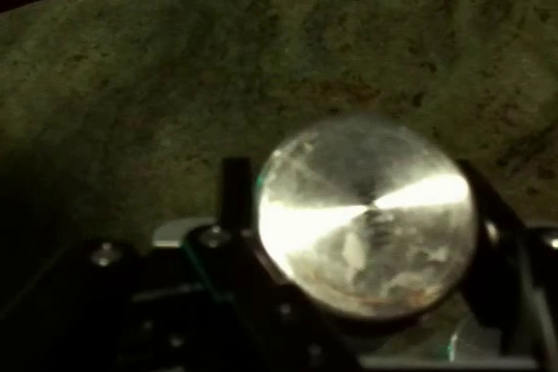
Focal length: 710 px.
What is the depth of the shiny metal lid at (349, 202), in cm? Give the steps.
Actual size ~ 4.5 cm
Opposite edges: (280, 144), (453, 289)
Apparent size = sqrt((453 - 280)**2 + (289 - 144)**2) = 226 px
Distance from the camera = focal length * actual size / apparent size = 710 * 4.5 / 226 = 14.1 cm
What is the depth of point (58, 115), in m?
0.336
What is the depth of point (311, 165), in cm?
14.8
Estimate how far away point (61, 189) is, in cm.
31.8
